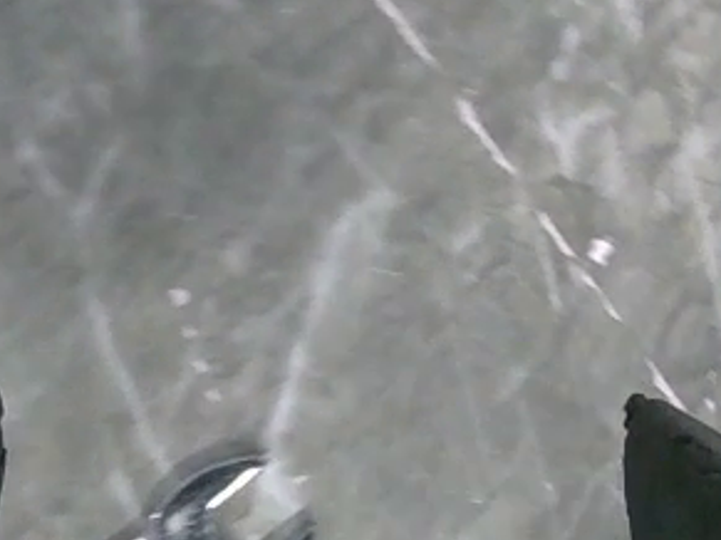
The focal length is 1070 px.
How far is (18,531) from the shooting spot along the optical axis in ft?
0.97

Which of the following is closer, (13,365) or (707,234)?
(13,365)

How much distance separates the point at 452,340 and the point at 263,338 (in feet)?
0.18

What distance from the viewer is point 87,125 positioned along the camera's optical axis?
0.986ft

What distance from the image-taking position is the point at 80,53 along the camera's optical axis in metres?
0.30

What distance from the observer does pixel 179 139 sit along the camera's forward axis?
1.002ft

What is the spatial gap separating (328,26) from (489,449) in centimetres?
13.5

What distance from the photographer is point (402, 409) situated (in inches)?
12.47

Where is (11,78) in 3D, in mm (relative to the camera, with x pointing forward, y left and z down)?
(296, 97, -53)

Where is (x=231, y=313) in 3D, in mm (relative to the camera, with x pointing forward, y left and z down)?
(307, 37, 13)

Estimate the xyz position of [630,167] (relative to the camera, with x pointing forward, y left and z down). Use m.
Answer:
(0.333, -0.084, -0.032)

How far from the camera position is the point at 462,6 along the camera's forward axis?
0.32 m

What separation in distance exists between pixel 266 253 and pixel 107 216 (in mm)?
46

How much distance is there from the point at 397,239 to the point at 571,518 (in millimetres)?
101

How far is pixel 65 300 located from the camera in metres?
0.30

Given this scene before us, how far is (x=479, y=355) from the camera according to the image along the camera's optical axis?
322mm

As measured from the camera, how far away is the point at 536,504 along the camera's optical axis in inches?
12.78

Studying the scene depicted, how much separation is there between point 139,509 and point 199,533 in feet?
0.06

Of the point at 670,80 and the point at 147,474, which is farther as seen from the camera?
the point at 670,80

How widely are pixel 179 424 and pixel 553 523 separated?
0.12 m

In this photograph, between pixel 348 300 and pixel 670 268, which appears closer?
pixel 348 300
